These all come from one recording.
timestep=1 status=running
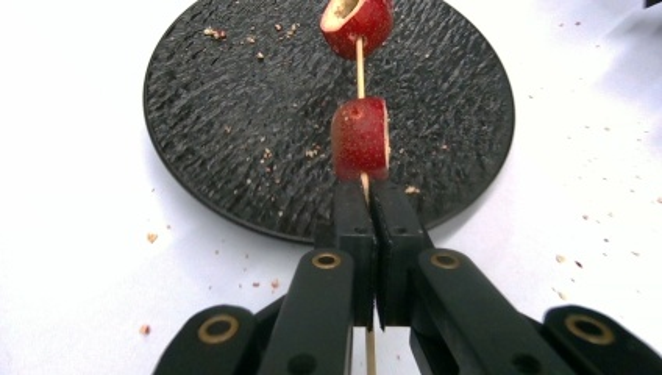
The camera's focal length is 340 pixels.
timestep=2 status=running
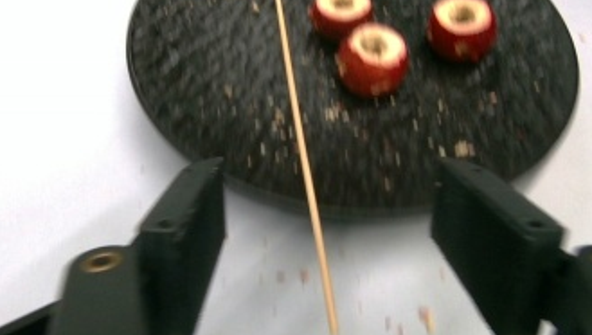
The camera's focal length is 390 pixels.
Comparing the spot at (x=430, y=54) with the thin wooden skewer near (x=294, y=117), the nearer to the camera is the thin wooden skewer near (x=294, y=117).
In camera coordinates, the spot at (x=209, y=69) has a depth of 17.8 centimeters.
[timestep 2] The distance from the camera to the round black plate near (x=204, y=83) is 17.2 centimeters.
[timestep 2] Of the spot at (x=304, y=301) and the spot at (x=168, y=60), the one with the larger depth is the spot at (x=168, y=60).
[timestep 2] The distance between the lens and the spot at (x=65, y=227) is 15.2 centimeters.
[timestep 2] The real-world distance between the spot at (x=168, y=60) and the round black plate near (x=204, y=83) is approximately 2.1 centimeters.
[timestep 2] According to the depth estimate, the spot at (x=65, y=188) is 16.1 centimeters from the camera.
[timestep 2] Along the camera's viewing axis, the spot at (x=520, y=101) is 17.1 centimeters out.
